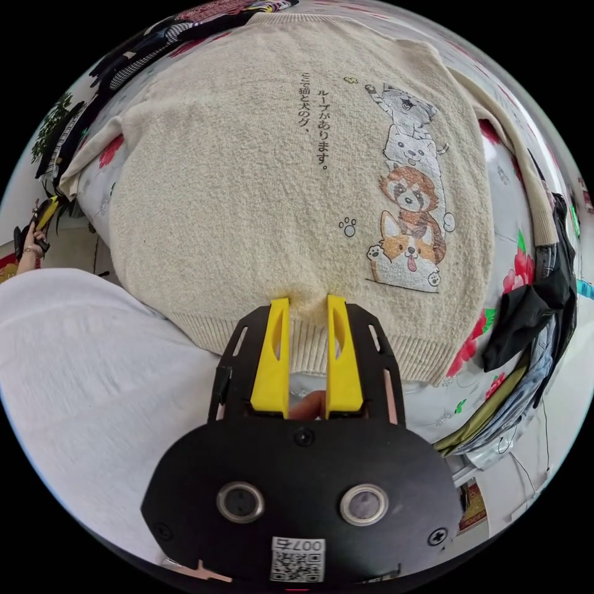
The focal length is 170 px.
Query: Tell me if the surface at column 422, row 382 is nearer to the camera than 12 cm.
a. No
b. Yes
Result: a
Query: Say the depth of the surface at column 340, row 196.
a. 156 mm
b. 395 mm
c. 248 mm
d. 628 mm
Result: a
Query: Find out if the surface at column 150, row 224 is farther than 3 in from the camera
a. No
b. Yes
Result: b
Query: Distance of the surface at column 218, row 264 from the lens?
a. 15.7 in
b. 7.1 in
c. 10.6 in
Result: b
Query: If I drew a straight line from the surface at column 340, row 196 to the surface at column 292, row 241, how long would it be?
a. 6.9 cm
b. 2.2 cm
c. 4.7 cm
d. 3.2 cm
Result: a
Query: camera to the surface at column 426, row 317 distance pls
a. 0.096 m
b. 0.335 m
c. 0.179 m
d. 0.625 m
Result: c
